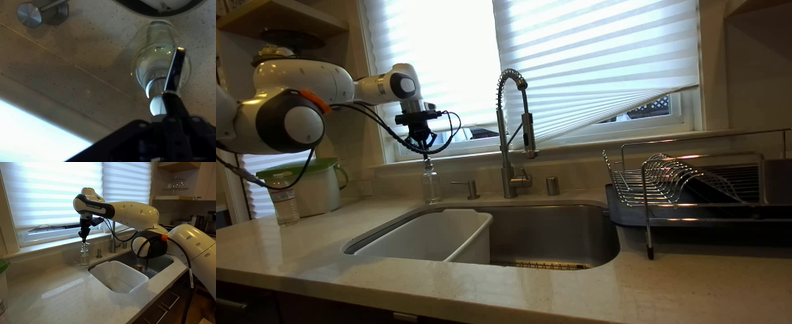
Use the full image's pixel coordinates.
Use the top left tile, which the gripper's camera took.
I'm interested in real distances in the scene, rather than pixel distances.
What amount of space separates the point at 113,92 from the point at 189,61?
0.457ft

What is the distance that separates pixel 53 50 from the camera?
0.368m

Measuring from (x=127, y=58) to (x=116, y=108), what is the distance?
88mm

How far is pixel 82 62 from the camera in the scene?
1.213 ft

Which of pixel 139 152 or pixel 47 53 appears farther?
pixel 47 53

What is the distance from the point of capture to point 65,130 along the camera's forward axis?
220 millimetres

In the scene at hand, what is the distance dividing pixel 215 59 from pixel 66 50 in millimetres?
249

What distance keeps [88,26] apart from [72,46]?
0.151ft

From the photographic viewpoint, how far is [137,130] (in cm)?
11.2

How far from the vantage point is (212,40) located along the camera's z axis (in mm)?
314

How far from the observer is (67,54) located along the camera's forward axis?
0.367 meters

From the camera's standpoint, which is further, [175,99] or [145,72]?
[145,72]

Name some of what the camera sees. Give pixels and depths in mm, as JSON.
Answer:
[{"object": "short nozzle", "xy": [176, 69], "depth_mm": 158}]

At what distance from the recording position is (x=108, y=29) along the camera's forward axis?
336 millimetres

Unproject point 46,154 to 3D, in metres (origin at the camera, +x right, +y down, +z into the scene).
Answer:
(-0.067, 0.082, 0.237)

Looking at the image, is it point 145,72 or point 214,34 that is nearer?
point 145,72

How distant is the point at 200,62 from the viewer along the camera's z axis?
1.094ft

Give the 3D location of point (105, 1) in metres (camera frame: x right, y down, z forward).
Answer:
(-0.003, -0.118, 0.319)
